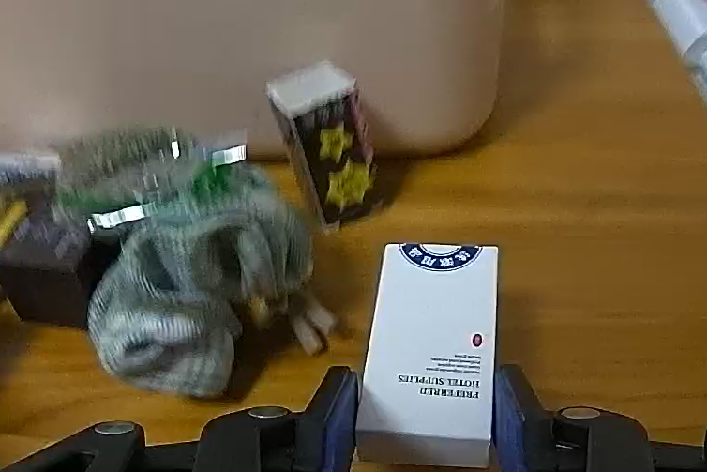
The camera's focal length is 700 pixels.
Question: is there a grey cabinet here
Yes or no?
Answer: no

